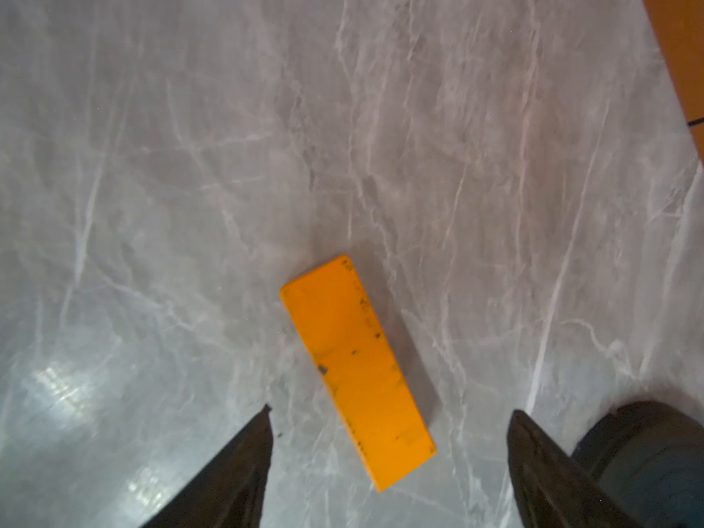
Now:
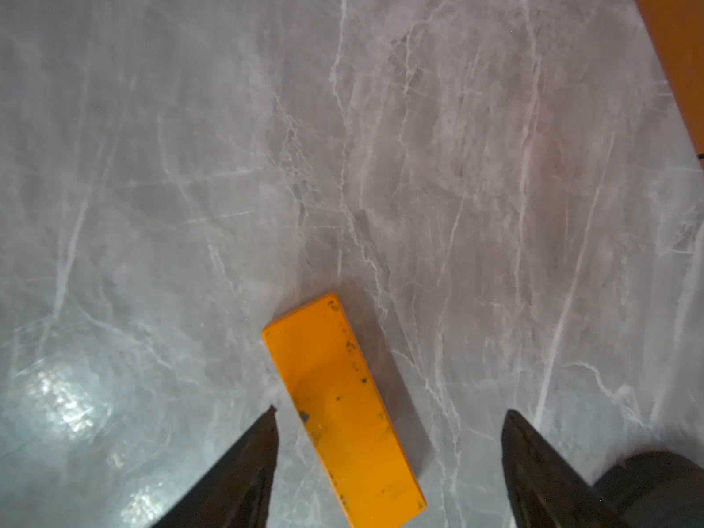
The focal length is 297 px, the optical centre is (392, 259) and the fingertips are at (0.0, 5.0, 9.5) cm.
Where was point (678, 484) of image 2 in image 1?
[664, 427]
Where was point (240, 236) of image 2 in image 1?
[253, 201]
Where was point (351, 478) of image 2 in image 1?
[368, 425]
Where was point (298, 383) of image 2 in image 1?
[315, 339]
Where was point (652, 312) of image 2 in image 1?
[643, 272]
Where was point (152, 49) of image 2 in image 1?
[159, 13]
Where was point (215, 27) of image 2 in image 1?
out of view
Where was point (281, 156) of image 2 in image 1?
[291, 122]
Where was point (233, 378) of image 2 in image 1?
[251, 338]
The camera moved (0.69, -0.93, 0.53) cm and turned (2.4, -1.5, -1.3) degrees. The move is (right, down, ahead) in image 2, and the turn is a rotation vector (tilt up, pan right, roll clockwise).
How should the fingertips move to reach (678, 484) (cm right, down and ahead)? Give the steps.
In image 1: (664, 427)
Lens distortion: small, but non-square pixels can throw off triangulation
Estimated depth ~ 14.3 cm
Right of the camera ~ 13.8 cm
Down from the camera ~ 10.2 cm
Offset = (right, down, depth) - fingertips = (13.8, 10.2, 14.3) - (0.0, 5.0, 9.5) = (13.8, 5.2, 4.8) cm
Would closing now pinch that exact spot? no
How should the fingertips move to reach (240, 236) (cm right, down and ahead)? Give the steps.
In image 1: (253, 201)
Lens distortion: small
Without the rotation = (253, 201) rotated by (-2.4, 1.5, 1.3) degrees = (265, 211)
Parallax in x = 265 - 240 = 25 px
Pixels from centre = 265 - 392 = -127 px
Depth = (focal length * move right - pixels from centre * move ahead) / parallax = (297 * 0.69 - (-127) * 0.53) / 25 = (204.93 - (-67.31)) / 25 = 272.24 / 25 = 10.9 cm
Right of the camera = (x - centre x) * depth / focal length = (240 - 392) * 10.9 / 297 = -5.6 cm
Down from the camera = (y - centre y) * depth / focal length = (236 - 259) * 10.9 / 297 = -0.8 cm
Offset = (right, down, depth) - fingertips = (-5.6, -0.8, 10.9) - (0.0, 5.0, 9.5) = (-5.6, -5.8, 1.4) cm
Would closing now pinch that exact spot? no
